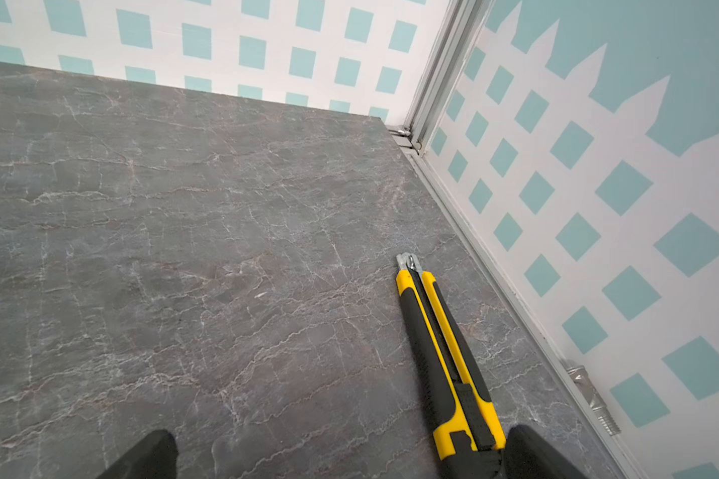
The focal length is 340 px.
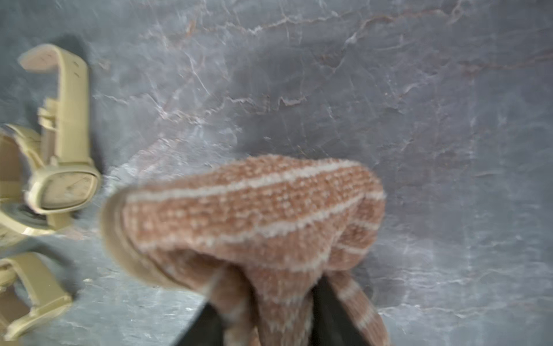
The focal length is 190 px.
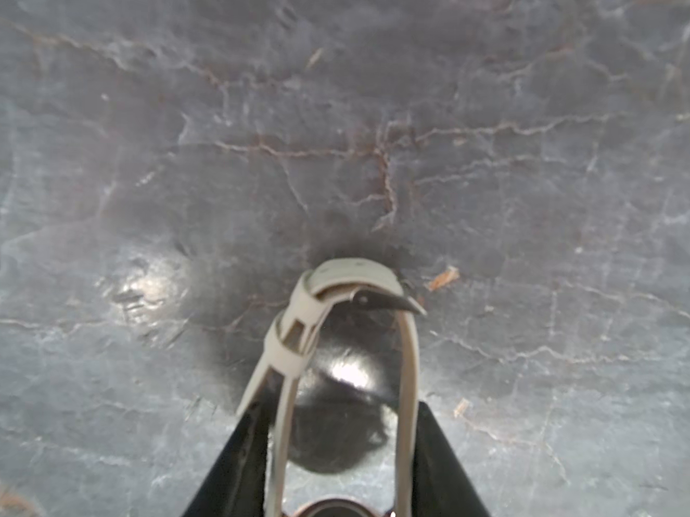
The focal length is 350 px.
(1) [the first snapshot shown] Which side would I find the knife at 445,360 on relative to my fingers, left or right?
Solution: Right.
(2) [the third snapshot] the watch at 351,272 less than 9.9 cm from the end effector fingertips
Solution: Yes.
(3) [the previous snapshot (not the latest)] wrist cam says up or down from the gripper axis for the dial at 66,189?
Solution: Up.
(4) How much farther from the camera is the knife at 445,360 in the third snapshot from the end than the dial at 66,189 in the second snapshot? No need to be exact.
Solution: 7 cm.
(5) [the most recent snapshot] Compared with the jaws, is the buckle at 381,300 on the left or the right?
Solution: Right.
